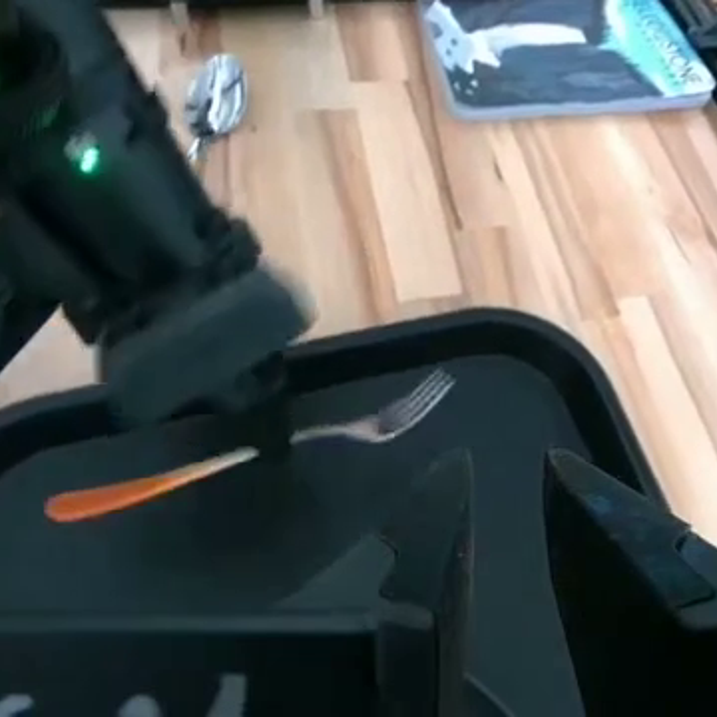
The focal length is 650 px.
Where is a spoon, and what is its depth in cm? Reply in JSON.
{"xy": [216, 90], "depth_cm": 45.1}
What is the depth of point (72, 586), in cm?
29.8
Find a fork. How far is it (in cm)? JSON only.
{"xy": [425, 399], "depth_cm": 36.6}
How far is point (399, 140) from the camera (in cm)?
46.7
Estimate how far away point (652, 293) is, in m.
0.424
